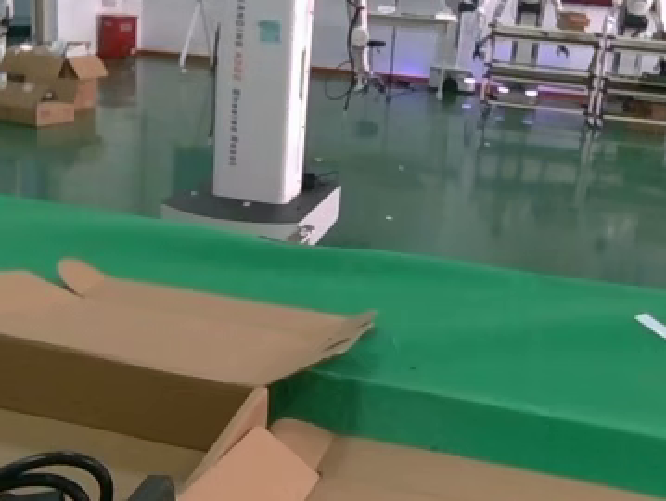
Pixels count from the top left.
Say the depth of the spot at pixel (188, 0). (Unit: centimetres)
684.2 cm.
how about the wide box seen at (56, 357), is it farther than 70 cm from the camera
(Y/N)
N.
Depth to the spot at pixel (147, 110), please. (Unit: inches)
206.8 in.
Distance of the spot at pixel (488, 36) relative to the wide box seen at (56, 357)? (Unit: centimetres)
590.0 cm.
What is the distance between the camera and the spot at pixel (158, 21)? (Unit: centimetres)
701.0 cm.
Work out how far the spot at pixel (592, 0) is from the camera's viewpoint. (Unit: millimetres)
5983 mm.
